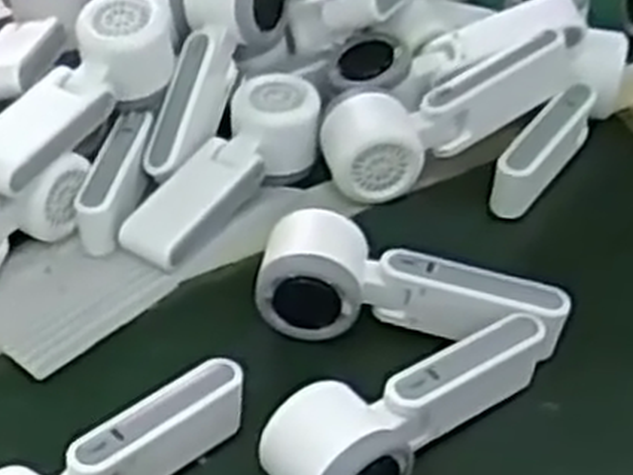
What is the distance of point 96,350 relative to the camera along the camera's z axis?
615 millimetres

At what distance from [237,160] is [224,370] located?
0.186 meters

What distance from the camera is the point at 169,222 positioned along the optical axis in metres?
0.668

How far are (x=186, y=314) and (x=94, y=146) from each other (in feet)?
0.457

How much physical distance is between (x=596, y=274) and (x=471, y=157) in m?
0.112

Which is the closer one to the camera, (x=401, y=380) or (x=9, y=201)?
(x=401, y=380)

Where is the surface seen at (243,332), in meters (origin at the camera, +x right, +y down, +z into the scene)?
(-0.042, 0.055, 0.641)

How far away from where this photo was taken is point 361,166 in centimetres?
69.8

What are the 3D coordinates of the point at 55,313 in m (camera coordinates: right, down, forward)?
(-0.152, 0.044, 0.638)

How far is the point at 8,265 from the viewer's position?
0.672 m

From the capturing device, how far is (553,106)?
732mm

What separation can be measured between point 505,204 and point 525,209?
0.012 m

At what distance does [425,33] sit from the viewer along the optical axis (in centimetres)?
78.2

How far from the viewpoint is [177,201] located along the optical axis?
679 millimetres

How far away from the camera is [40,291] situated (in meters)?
0.657

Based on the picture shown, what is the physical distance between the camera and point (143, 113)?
28.37 inches

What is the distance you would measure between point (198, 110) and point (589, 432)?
30.9 centimetres

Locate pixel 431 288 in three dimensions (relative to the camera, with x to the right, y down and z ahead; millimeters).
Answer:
(62, 28, 612)

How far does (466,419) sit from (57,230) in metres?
0.278
